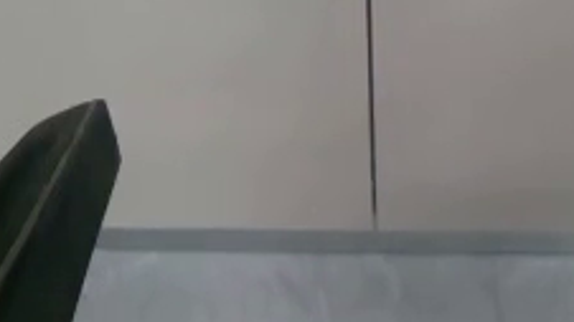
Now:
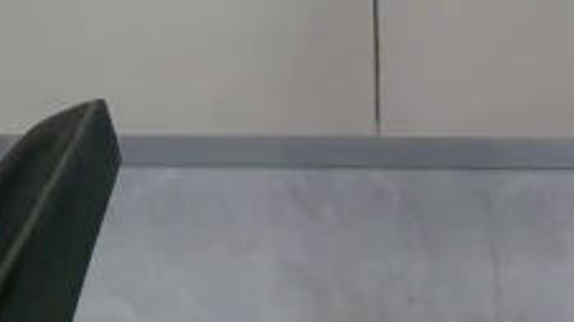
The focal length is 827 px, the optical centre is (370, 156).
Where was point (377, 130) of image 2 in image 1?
[374, 223]
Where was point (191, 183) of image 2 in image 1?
[172, 270]
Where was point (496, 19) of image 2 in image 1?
[508, 115]
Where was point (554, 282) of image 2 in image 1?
out of view
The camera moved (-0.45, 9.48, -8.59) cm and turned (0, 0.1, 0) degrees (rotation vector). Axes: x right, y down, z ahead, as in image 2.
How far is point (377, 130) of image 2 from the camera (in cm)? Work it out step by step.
In image 1: (374, 223)
Lens distortion: small
Without the rotation = (374, 223) rotated by (0, -0.1, 0) degrees = (373, 223)
Parallax in y = 223 - 130 = 93 px
Pixels from centre = 223 - 156 = 67 px
Depth = (focal length * move down - pixels from centre * move ahead) / parallax = (827 * 9.48 - 67 * (-8.59)) / 93 = (7839.96 - (-575.53)) / 93 = 8415.49 / 93 = 90.5 cm
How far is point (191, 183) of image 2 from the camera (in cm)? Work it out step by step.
In image 1: (172, 270)
Lens distortion: small
Without the rotation = (172, 270) rotated by (0, -0.1, 0) degrees = (170, 270)
Parallax in y = 270 - 183 = 87 px
Pixels from centre = 270 - 156 = 114 px
Depth = (focal length * move down - pixels from centre * move ahead) / parallax = (827 * 9.48 - 114 * (-8.59)) / 87 = (7839.96 - (-979.26)) / 87 = 8819.22 / 87 = 101.4 cm
